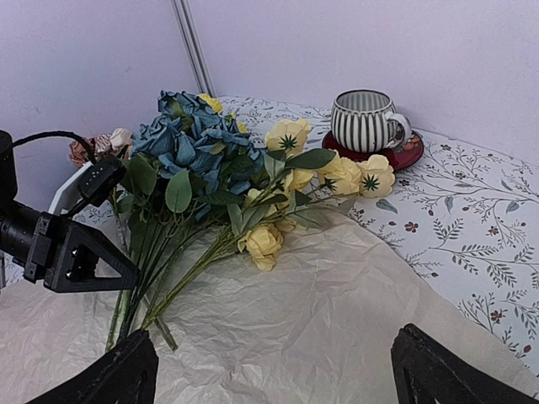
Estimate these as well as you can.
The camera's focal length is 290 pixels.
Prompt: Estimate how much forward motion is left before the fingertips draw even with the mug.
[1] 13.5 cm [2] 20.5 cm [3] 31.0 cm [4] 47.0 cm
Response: 3

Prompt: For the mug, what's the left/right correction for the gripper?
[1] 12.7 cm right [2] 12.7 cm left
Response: 1

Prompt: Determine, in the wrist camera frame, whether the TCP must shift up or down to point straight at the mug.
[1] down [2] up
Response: 2

